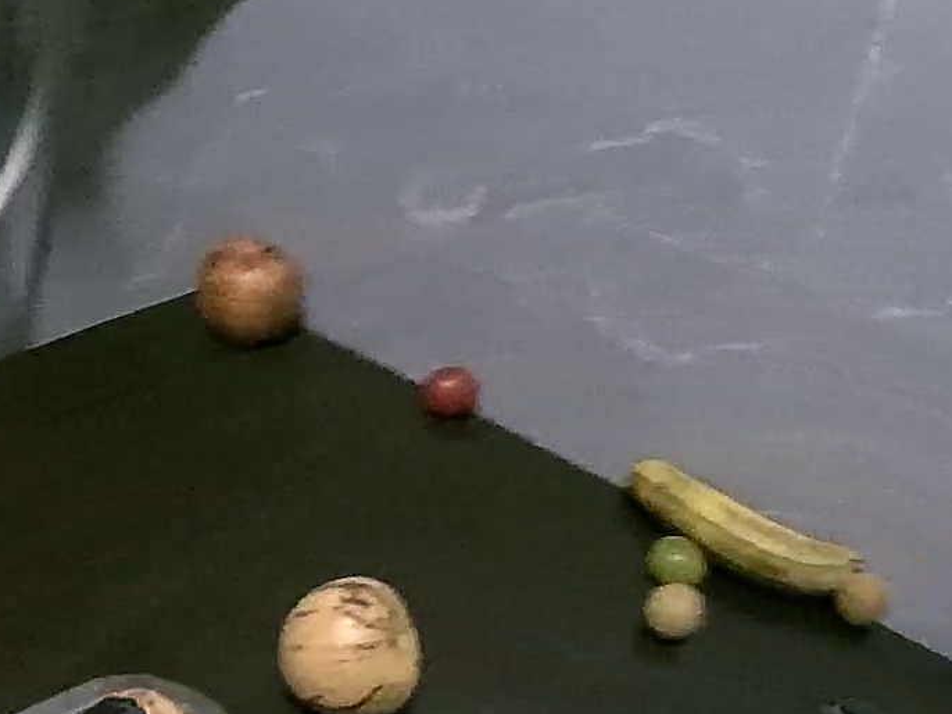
Would the apple sit on the right once the photo is rotated through 180 degrees? yes
If a box is put right beside the apple on its right-hand side in the picture, is it horizontally closer to the small red fruit @ column 448, row 393 than the apple is? yes
